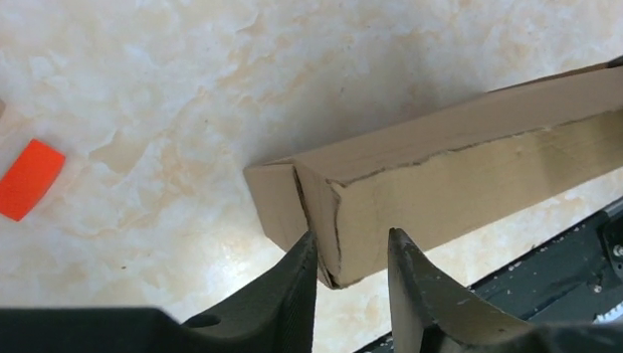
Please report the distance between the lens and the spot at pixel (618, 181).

That's 48.8 cm.

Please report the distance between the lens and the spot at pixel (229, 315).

That's 8.0 cm.

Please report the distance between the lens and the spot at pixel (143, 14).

That's 35.2 cm.

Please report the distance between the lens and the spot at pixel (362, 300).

That's 40.5 cm.

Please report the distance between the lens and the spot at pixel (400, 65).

That's 41.0 cm.

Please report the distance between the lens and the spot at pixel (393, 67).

That's 40.8 cm.

